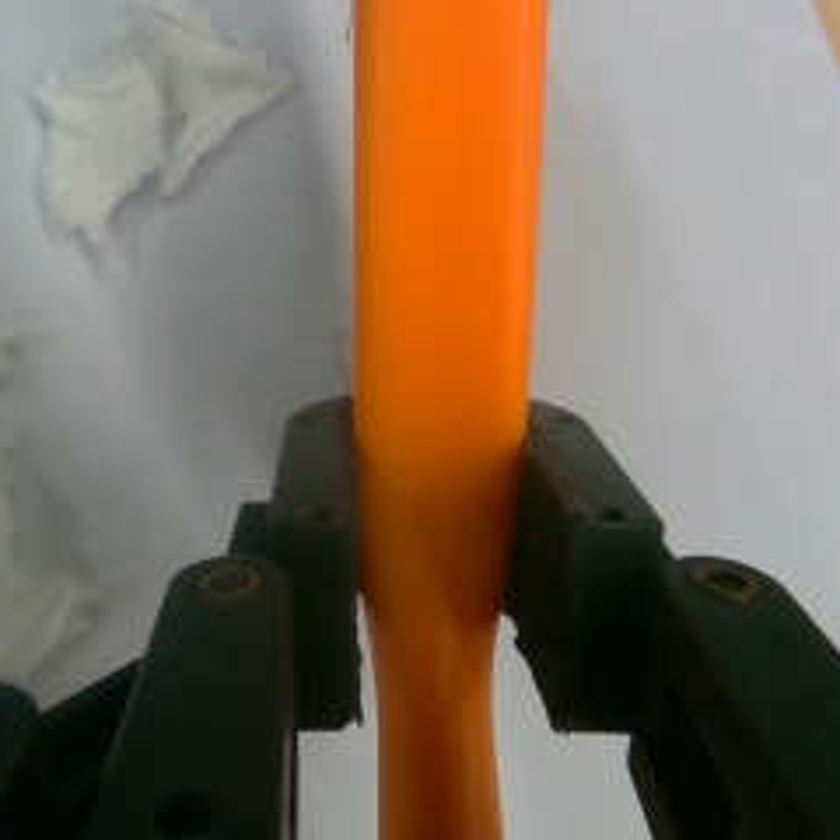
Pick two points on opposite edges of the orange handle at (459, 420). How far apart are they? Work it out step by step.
True span ~ 2.0 cm
Edge pixels: (358, 420), (523, 420)
Span in the image = 523 - 358 = 165 px
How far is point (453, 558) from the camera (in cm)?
9.3
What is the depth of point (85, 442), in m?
0.165
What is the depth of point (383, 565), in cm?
9.5
